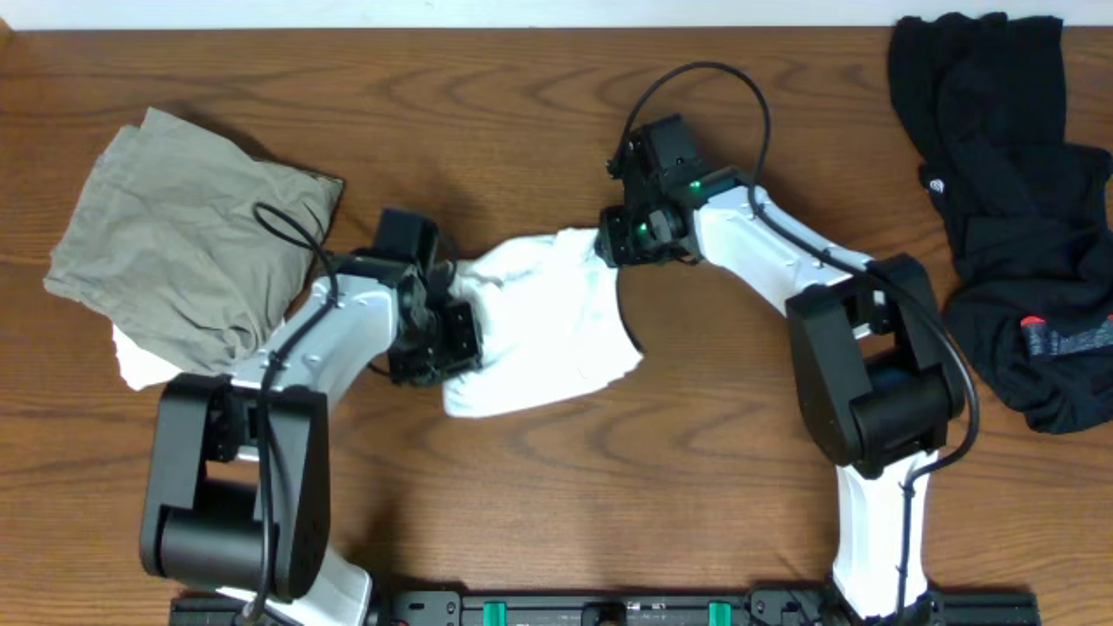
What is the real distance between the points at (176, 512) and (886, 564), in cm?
51.4
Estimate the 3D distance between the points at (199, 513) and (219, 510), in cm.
1.2
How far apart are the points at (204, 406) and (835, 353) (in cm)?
39.1
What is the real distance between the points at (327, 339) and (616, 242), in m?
0.403
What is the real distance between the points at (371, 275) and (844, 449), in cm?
38.2
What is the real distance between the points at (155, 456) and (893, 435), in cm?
46.3
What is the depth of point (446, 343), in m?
0.798
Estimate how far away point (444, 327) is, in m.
0.798
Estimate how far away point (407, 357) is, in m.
0.774
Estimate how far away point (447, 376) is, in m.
0.823
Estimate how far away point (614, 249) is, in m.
0.866
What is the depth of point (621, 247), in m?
0.869
